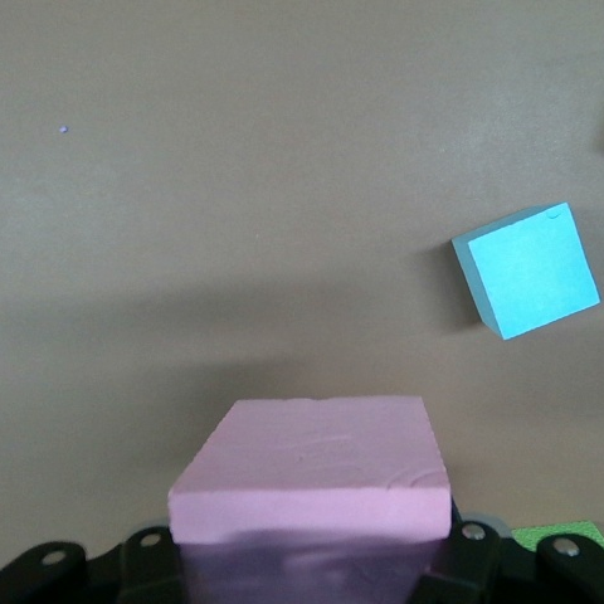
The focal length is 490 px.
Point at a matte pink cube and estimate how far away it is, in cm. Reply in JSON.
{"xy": [336, 468], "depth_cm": 11.4}
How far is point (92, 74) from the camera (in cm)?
31.4
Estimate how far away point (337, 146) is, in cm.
31.9
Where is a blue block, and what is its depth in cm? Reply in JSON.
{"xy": [524, 263], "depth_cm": 26.9}
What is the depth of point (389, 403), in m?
0.159
